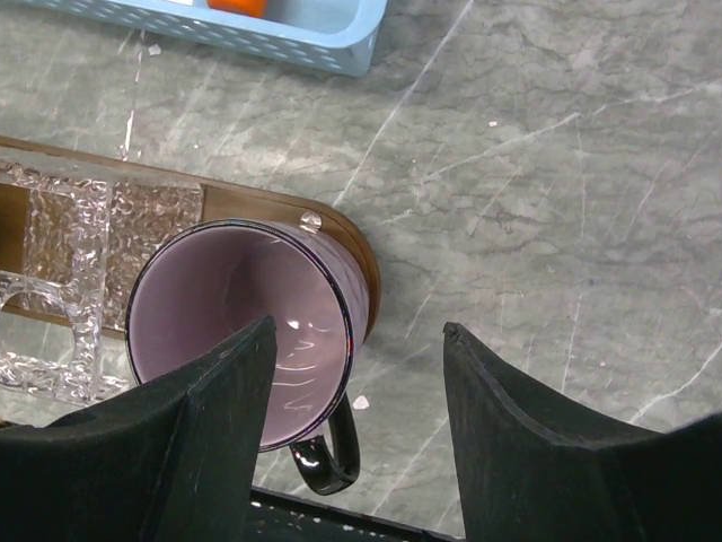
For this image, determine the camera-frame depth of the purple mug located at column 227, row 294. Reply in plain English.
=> Maybe 23.7 cm.
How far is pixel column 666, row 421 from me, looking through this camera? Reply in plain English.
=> Estimated at 28.1 cm.
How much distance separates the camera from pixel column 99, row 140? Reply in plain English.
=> 30.2 cm or so.
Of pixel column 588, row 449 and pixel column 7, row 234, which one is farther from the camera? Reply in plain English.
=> The more distant is pixel column 7, row 234.
